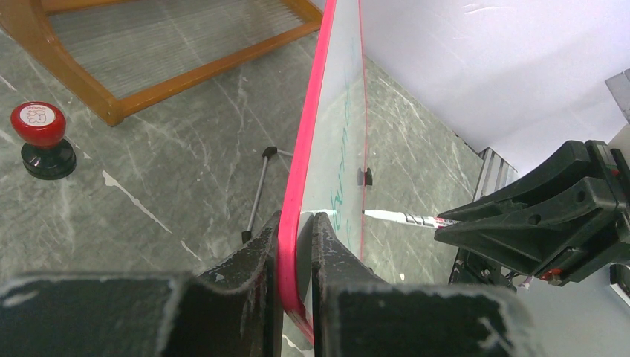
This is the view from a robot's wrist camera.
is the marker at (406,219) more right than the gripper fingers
Yes

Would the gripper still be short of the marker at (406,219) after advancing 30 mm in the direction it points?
Yes

